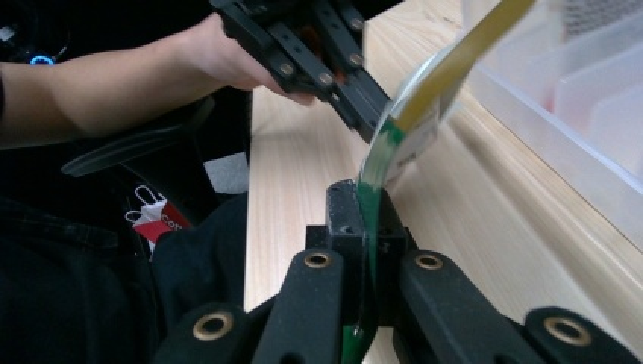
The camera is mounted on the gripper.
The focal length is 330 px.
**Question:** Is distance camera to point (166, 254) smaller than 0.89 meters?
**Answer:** Yep.

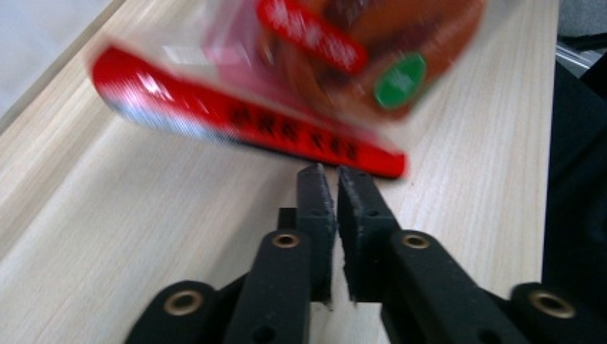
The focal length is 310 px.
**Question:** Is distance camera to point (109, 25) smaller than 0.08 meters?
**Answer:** Nope.

